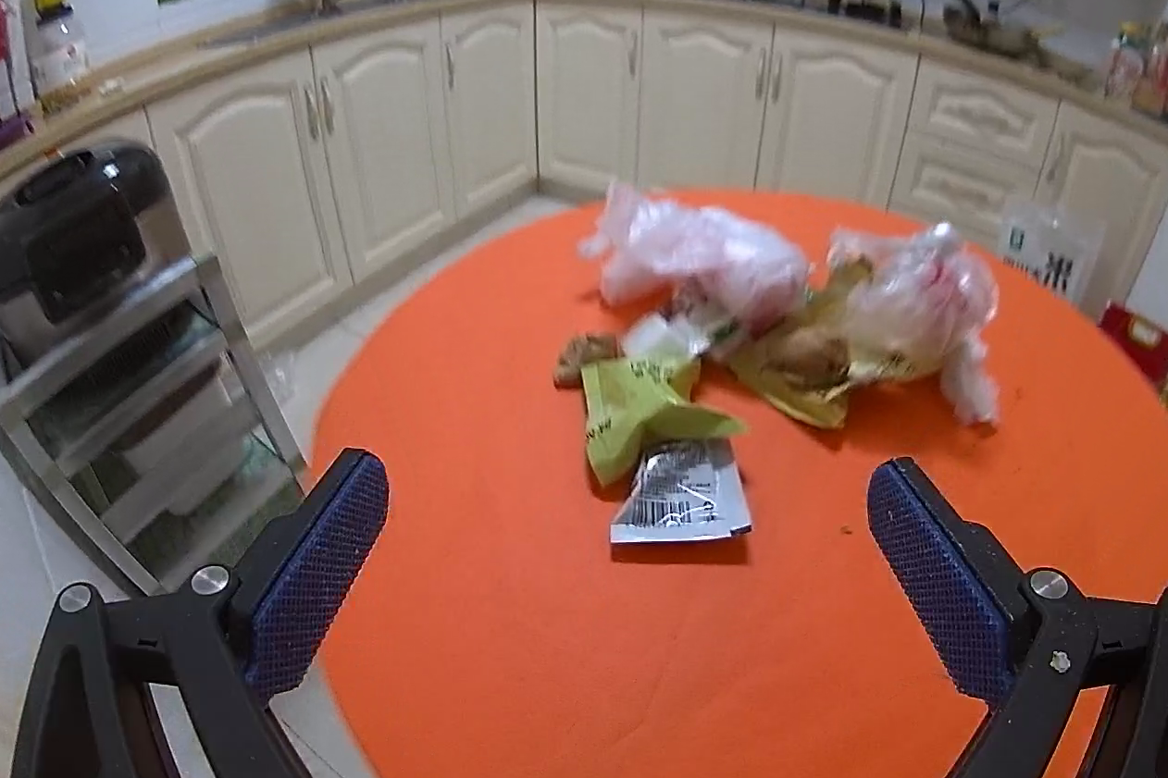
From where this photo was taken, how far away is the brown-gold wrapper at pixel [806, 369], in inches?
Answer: ~15.2 inches
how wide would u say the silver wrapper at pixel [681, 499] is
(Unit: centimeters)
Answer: ~6.3 centimeters
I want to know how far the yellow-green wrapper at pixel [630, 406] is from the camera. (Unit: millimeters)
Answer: ~335 millimeters
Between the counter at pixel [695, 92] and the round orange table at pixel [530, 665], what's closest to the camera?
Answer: the round orange table
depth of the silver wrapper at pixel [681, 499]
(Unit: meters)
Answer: ~0.307 meters
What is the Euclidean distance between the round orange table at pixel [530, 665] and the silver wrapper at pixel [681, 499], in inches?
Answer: ~4.7 inches
